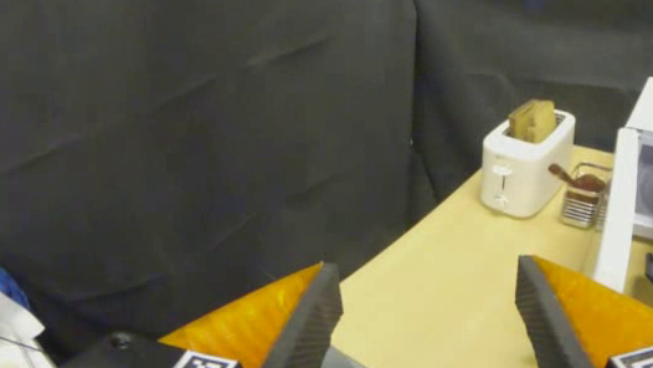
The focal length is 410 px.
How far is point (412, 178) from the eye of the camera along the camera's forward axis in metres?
1.267

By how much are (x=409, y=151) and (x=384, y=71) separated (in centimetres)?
30.9

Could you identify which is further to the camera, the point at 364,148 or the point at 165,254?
the point at 364,148

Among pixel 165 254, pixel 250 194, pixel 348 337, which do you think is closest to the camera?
pixel 348 337

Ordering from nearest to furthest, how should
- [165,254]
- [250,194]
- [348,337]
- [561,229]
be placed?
[348,337], [561,229], [165,254], [250,194]

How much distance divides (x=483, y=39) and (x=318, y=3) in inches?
18.42

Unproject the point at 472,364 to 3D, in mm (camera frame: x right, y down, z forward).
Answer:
(184, 314, 501)

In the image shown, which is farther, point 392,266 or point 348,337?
point 392,266

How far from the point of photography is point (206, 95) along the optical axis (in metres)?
0.771

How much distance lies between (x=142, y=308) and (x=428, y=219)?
70.3 centimetres

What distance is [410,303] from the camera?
629 millimetres

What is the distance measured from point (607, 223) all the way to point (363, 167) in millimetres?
795

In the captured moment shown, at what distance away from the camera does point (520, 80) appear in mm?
939

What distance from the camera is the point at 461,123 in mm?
1130

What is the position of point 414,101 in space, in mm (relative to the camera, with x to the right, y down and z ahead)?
(275, -295, 1205)

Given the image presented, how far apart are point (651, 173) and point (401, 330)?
56.9 centimetres

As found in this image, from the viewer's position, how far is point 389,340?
575mm

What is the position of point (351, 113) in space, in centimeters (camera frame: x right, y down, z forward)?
(6.5, -20.7, 102.3)

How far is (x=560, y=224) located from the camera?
27.24 inches

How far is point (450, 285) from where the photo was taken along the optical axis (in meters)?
0.645

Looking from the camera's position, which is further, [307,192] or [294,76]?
[307,192]

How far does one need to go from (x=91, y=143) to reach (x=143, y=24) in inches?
10.51

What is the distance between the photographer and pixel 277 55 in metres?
0.836
